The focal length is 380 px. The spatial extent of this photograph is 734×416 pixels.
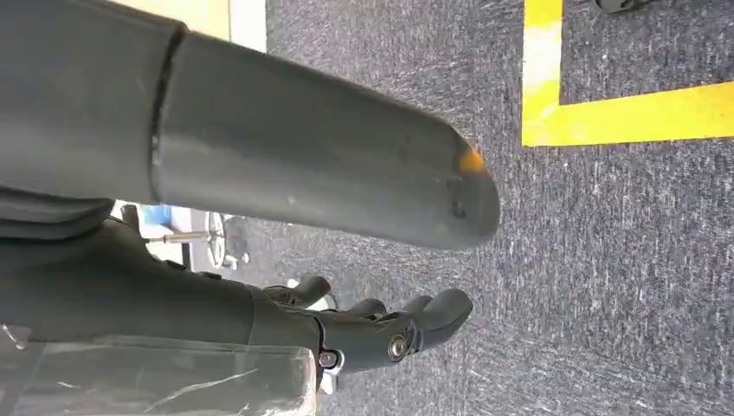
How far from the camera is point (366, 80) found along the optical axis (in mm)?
831

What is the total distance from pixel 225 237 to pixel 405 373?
110.1 centimetres

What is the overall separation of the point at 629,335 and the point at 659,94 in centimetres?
29.7

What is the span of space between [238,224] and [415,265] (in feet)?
3.170

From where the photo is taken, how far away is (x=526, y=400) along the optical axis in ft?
1.922

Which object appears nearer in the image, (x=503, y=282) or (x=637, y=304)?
(x=637, y=304)

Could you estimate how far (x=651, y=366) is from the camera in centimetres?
45.5

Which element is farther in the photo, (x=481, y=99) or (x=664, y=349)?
(x=481, y=99)

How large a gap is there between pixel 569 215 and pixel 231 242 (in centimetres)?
138.0

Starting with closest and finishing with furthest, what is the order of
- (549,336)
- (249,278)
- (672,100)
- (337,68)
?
(672,100) < (549,336) < (337,68) < (249,278)

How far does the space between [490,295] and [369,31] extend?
0.596m

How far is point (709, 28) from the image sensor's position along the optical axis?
0.393 meters

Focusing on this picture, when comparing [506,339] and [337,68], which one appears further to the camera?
[337,68]

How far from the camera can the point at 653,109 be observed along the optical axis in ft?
1.428

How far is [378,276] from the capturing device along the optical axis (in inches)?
33.38

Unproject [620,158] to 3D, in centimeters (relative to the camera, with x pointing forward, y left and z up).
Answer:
(46.5, -31.6, 6.6)

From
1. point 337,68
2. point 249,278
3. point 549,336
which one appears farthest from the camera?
point 249,278

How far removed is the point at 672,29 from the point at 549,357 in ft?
1.473

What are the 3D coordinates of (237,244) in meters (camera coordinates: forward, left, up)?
(1.532, 0.532, -0.140)

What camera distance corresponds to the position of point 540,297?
557mm

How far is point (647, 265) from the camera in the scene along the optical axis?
1.475 ft

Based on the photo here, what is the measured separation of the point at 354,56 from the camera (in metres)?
0.854

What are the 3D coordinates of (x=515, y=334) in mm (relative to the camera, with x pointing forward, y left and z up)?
(593, -235, -198)
